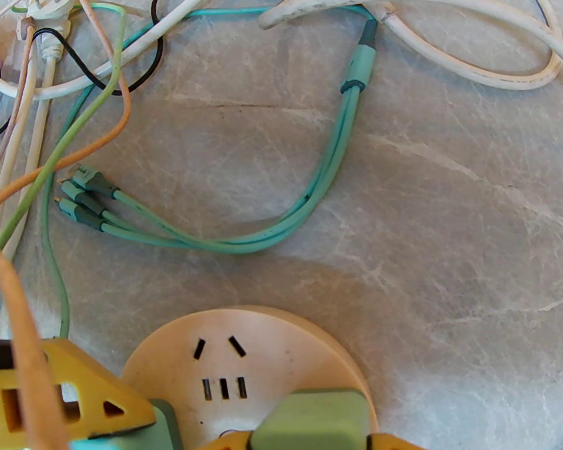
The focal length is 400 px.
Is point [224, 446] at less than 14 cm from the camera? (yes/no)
Yes

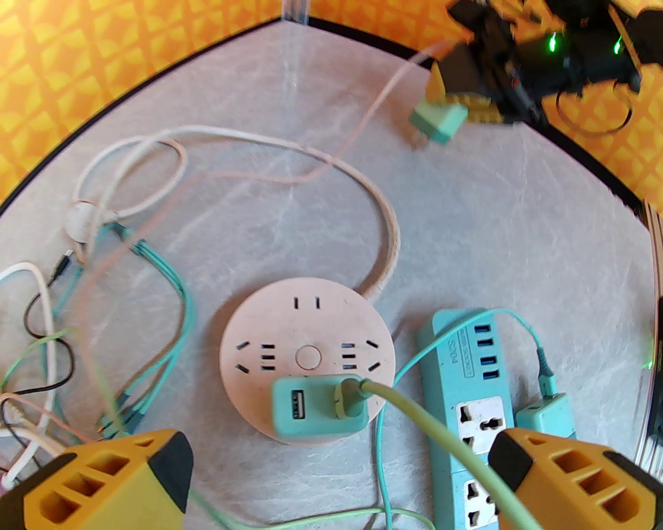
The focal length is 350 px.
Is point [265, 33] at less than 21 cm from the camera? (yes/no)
No

